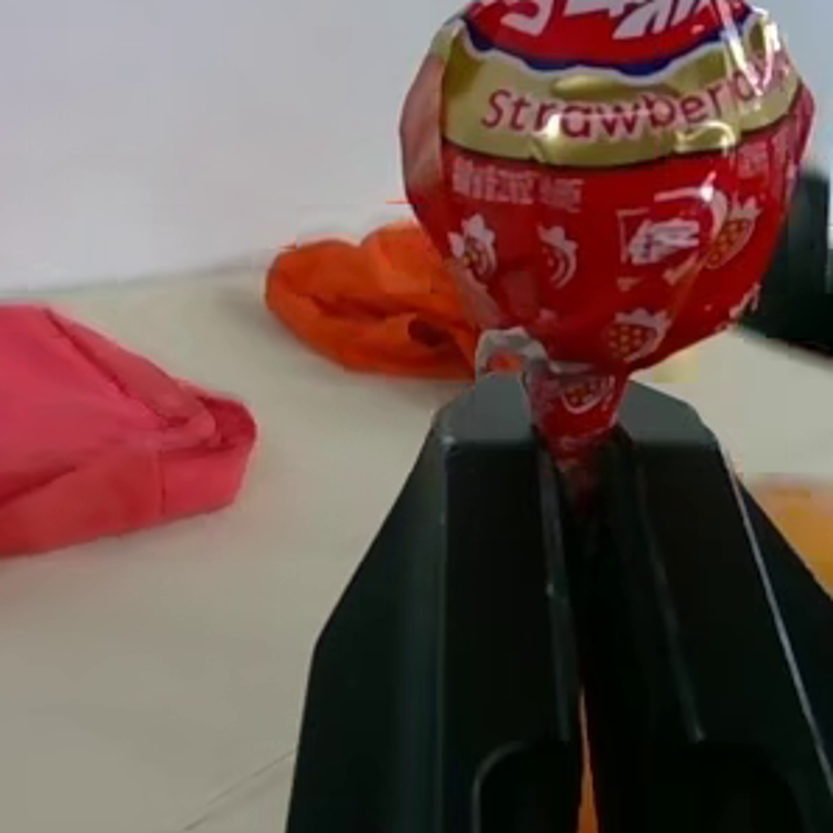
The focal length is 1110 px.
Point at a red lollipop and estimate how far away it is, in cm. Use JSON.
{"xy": [607, 143], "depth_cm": 6.8}
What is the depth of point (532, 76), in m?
0.07
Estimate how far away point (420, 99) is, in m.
0.08
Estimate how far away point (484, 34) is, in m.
0.07
